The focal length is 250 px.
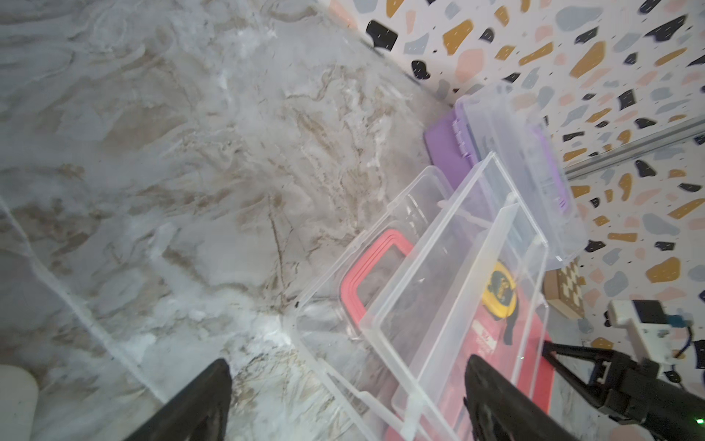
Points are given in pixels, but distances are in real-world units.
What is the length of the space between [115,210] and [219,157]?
8.8 cm

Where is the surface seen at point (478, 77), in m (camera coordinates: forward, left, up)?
(0.483, -0.255, 0.280)

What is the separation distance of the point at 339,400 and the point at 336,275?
0.114 metres

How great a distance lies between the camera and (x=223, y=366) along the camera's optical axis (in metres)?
0.091

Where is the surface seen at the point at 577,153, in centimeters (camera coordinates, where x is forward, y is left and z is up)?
(65.7, -60.9, 19.2)

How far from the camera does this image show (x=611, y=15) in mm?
381

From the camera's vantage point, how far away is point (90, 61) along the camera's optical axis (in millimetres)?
198

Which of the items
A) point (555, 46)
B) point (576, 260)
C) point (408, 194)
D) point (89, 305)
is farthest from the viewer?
point (576, 260)

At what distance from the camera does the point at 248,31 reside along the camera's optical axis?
285 mm

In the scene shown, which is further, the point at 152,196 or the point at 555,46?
the point at 555,46

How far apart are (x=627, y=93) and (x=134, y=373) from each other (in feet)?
2.809

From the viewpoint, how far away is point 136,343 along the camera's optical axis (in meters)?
0.175

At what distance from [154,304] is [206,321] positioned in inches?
1.49

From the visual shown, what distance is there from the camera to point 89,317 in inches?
6.51

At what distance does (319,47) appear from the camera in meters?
0.342

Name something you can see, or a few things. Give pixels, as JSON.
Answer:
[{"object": "raised clear lid", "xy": [415, 205]}]

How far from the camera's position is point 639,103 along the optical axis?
1.698 ft

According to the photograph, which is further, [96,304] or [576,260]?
[576,260]
